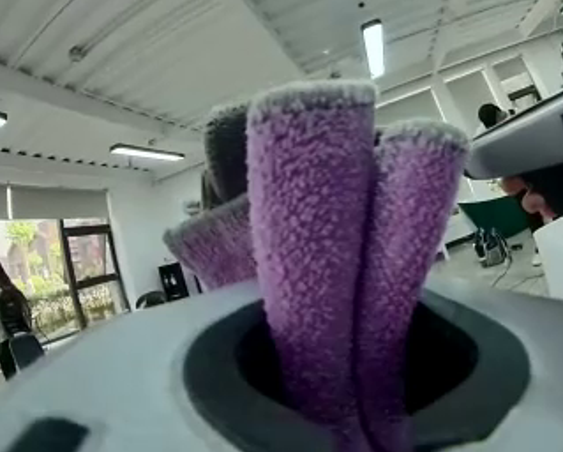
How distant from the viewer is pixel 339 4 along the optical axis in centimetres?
175.2

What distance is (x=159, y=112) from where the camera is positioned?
3.047 metres

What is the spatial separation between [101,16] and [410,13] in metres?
2.880

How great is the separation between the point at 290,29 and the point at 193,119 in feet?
6.503

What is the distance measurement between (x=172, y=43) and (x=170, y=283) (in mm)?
4234

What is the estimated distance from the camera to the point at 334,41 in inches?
91.50

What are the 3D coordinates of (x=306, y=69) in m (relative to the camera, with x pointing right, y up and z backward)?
(0.243, 1.857, -2.842)

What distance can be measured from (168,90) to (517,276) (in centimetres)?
401.9

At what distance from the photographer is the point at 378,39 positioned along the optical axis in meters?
1.886

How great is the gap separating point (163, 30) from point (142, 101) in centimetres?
116.4

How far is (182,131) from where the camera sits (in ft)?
12.066

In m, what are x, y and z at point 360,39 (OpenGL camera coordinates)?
(0.824, 2.019, -2.354)

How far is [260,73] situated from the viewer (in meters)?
2.711

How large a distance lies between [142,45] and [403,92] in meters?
3.736

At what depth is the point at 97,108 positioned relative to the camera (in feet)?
7.891

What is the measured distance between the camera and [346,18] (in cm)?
196.7

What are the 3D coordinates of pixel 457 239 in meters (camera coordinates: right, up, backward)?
(2.608, -0.347, -3.608)

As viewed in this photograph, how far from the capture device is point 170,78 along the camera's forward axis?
241.2 centimetres
